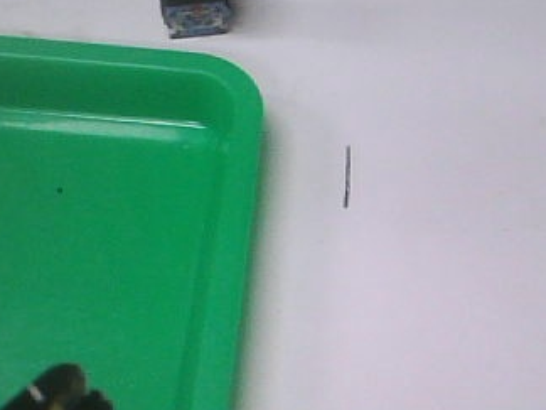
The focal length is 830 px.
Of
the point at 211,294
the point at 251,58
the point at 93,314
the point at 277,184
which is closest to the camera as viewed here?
the point at 211,294

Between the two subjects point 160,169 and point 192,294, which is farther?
point 160,169

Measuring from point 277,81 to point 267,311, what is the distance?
0.138 meters

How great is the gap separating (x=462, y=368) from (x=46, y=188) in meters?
0.212

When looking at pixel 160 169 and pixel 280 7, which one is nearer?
pixel 160 169

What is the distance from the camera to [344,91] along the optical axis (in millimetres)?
446

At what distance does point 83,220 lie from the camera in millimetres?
397

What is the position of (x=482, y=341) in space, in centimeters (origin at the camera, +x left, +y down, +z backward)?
(-9.4, 6.1, -36.7)

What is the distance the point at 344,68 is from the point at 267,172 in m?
0.084

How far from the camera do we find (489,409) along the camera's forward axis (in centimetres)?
35.0

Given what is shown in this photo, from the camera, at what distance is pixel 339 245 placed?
39.2 centimetres

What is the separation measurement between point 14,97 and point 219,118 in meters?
0.105

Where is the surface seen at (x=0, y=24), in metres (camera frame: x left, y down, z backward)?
(0.150, -0.100, -0.468)

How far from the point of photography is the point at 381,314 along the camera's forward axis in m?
0.373

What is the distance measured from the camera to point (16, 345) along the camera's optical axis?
36.1cm

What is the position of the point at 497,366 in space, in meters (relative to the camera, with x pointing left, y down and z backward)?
(-0.099, 0.071, -0.361)

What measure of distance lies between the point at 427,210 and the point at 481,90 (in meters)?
0.088

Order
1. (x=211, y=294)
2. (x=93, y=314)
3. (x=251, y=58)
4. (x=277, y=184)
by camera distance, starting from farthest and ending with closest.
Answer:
(x=251, y=58), (x=277, y=184), (x=93, y=314), (x=211, y=294)

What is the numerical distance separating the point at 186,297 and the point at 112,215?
5.7 cm

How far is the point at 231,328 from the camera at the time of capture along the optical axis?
0.339m

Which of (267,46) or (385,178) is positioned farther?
(267,46)

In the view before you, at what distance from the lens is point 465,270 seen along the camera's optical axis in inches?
15.22

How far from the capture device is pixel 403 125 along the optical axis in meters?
0.435
